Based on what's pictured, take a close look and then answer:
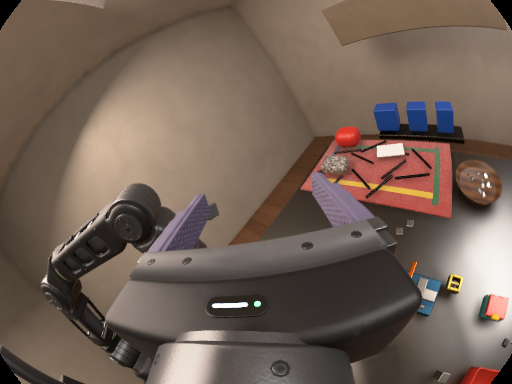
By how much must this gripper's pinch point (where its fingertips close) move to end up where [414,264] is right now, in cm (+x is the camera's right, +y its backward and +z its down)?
(37.2, -10.6, 16.9)

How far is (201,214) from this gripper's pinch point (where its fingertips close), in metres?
0.061

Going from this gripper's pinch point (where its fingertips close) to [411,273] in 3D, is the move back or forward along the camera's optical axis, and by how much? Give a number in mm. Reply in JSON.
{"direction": "forward", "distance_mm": 98}

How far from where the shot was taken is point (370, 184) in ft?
2.143

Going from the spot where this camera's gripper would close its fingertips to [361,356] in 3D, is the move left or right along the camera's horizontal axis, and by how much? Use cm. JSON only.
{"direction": "right", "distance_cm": 3.7}

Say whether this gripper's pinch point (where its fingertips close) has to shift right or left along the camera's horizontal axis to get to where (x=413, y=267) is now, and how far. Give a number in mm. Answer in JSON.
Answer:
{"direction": "right", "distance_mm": 367}

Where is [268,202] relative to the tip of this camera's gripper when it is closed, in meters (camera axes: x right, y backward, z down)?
(0.160, -2.178, 0.134)

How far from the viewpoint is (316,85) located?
6.876 ft

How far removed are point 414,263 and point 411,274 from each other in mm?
29

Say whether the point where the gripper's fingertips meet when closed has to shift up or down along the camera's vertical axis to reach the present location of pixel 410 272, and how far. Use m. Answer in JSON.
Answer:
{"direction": "down", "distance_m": 0.185}

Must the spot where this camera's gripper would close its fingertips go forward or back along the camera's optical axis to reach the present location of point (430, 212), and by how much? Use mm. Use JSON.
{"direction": "forward", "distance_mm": 222}

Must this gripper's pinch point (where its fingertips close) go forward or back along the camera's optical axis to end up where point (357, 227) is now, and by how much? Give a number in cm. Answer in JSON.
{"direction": "back", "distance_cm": 11.8}

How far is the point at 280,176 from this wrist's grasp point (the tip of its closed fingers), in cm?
239.9

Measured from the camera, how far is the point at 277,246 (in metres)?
0.070

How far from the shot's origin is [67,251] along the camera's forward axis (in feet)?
0.529

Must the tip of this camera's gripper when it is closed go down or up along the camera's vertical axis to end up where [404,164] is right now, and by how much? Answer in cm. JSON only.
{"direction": "up", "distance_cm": 12.0}

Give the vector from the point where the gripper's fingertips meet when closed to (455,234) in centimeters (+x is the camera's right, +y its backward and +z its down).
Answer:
(61.3, -12.2, 12.9)

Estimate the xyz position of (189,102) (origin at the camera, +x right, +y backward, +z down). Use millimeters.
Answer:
(-698, -1671, -939)
